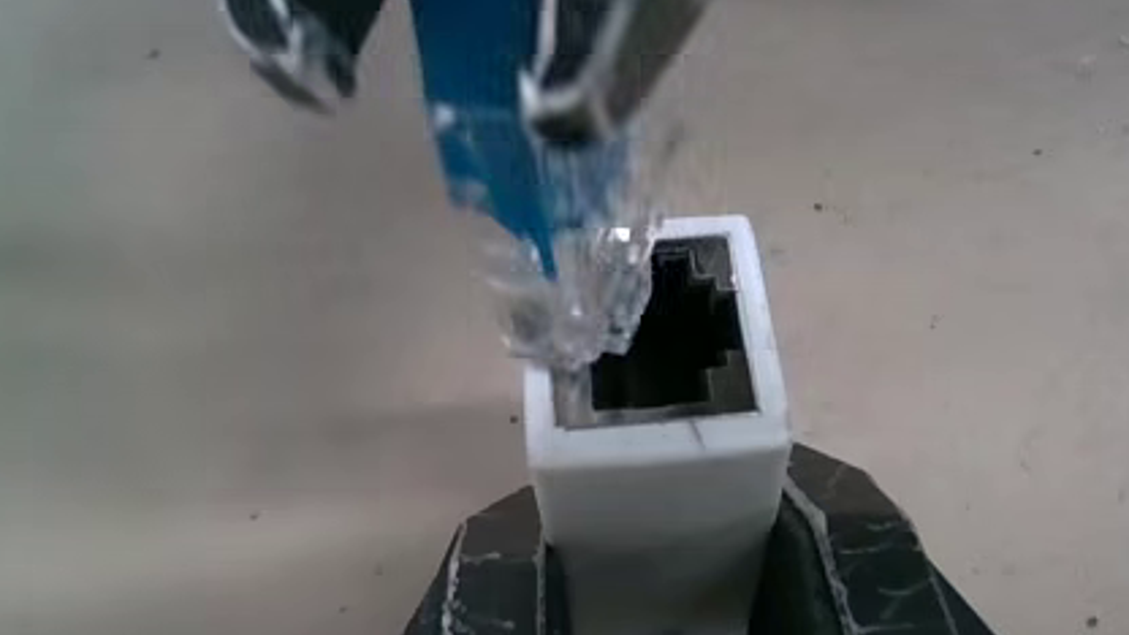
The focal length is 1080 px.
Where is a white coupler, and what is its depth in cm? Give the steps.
Pixel: (660, 432)
Edges: (528, 450), (789, 417)
Span in pixels = √((789 - 528)² + (450 - 417)²) = 263 px
True span ≈ 1.8 cm
Depth = focal length · true span / span in pixels = 1080 · 1.8 / 263 = 7.4 cm
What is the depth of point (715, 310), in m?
0.08
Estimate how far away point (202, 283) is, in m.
0.12
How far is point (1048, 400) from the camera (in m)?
0.11
